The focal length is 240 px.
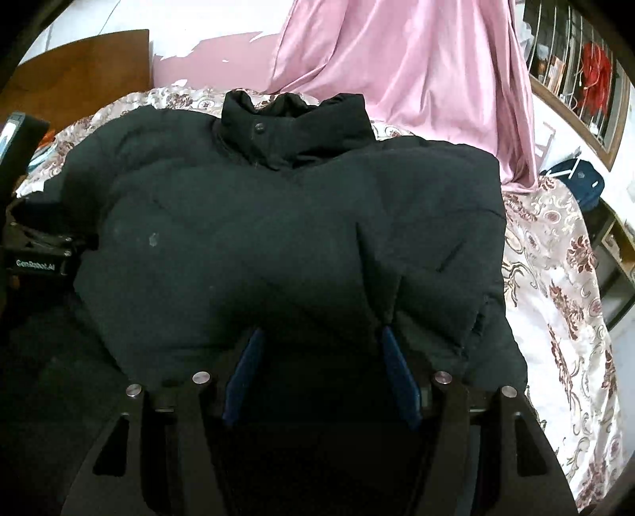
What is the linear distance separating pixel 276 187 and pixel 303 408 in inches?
5.50

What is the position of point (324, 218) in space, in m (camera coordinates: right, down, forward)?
(0.003, -0.030, 0.147)

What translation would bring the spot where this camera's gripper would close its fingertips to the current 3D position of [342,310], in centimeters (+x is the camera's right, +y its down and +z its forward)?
(1.0, -1.5, -1.0)

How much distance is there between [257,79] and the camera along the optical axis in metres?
0.828

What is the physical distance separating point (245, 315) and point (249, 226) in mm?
52

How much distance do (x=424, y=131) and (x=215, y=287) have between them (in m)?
0.954

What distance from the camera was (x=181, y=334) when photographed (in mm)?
108

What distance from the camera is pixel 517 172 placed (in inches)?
25.63

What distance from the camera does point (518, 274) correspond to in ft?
0.606

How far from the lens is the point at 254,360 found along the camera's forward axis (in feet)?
0.317

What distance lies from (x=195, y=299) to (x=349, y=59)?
3.196 feet

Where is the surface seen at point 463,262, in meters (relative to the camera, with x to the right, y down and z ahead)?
(0.084, -0.003, 0.126)

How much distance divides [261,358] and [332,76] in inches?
39.19

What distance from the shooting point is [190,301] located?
116 mm

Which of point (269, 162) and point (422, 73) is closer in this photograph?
point (269, 162)

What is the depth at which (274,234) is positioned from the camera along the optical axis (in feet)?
0.446

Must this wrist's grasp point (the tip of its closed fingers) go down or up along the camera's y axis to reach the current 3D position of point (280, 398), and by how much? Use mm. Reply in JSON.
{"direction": "down", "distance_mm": 22}

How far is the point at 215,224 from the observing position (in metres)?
0.140

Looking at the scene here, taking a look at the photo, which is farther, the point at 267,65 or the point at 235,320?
the point at 267,65

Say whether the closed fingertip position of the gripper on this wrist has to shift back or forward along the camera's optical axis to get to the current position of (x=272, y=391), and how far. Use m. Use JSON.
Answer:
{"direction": "back", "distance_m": 0.029}

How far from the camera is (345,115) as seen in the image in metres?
0.233

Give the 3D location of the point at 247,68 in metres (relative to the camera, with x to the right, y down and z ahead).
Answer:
(-0.326, -0.903, 0.800)

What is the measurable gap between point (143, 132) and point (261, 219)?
0.258 m

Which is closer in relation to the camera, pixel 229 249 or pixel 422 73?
pixel 229 249

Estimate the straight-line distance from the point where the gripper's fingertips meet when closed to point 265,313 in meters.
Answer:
0.033

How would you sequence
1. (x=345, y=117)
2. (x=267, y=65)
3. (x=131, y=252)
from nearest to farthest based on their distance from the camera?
(x=131, y=252) < (x=345, y=117) < (x=267, y=65)

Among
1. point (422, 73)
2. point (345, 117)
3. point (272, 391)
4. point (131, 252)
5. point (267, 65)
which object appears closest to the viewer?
point (272, 391)
